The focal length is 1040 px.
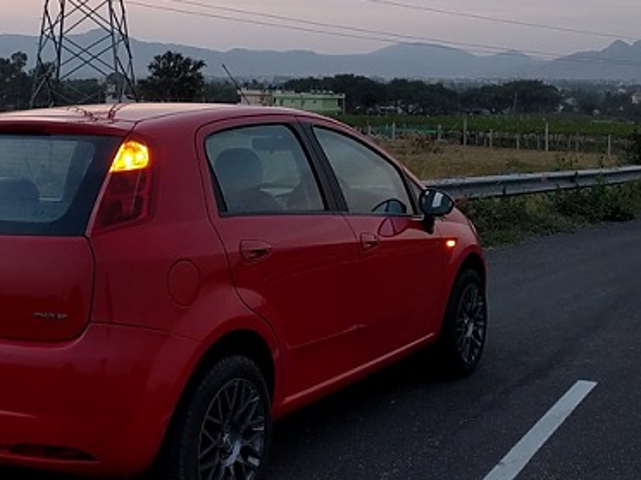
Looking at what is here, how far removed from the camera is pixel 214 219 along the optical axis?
421 centimetres

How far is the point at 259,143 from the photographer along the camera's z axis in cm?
481

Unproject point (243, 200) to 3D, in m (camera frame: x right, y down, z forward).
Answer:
(-0.33, -0.17, 4.47)

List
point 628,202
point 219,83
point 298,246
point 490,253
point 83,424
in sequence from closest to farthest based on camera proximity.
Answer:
point 83,424 → point 298,246 → point 490,253 → point 628,202 → point 219,83

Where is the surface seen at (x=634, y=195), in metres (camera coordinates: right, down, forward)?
(5.63, -0.81, 18.71)

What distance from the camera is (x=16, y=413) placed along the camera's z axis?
377 centimetres

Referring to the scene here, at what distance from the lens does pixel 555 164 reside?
1658 inches

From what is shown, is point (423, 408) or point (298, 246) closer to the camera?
point (298, 246)

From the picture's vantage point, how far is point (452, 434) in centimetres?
538

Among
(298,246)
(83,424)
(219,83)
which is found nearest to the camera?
(83,424)

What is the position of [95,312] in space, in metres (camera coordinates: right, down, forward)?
(-0.81, 0.26, 3.77)

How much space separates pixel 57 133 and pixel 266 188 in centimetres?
98

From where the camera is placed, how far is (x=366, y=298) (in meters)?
5.21

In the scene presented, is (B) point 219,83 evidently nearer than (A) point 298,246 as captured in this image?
No

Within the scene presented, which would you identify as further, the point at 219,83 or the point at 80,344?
the point at 219,83

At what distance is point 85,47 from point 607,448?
2312 centimetres

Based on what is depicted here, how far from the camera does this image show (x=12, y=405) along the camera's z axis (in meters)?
3.78

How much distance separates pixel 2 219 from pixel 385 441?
228 centimetres

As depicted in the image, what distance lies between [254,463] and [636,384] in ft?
9.86

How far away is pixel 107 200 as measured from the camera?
12.8 feet

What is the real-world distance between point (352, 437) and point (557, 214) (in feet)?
35.2

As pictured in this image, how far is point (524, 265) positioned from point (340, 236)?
6.44 metres

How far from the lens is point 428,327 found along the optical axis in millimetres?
5996
